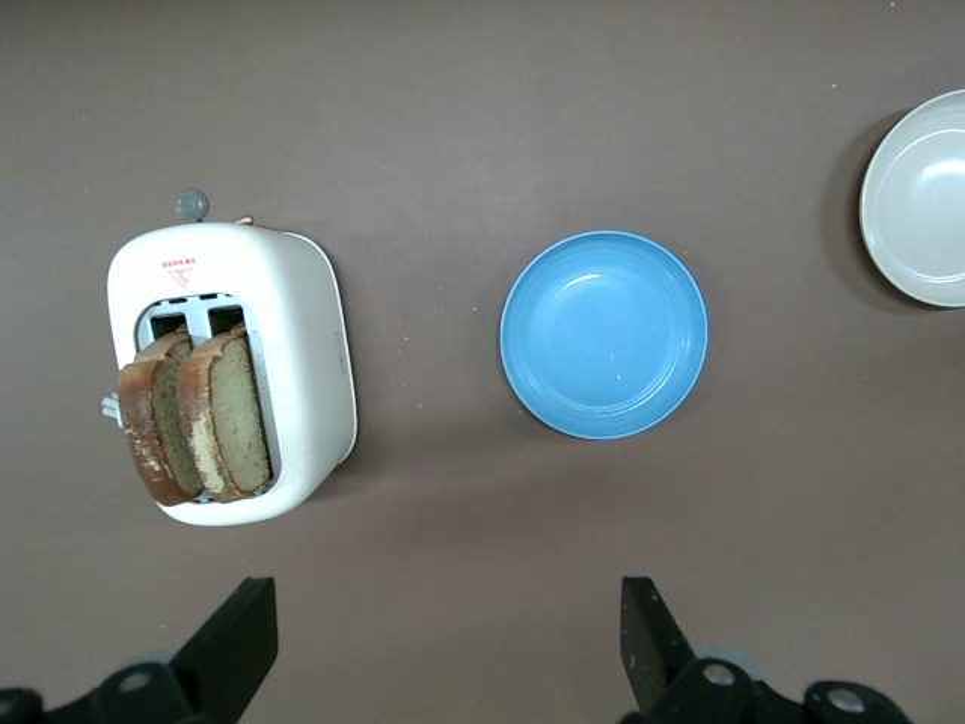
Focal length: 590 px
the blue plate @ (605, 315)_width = 19.7 cm.
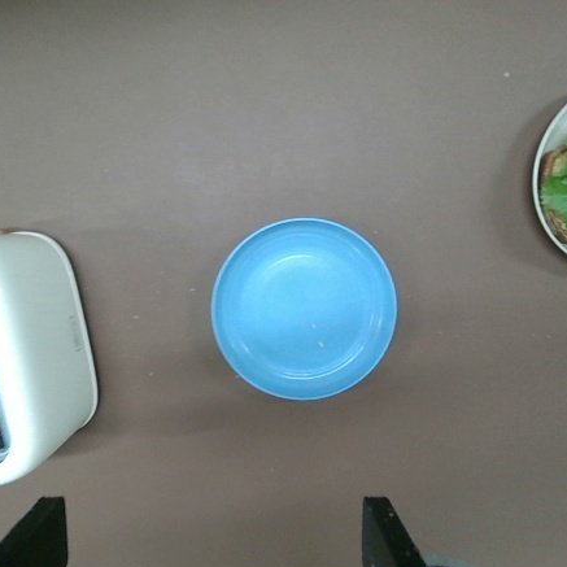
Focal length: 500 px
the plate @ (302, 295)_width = 19.8 cm.
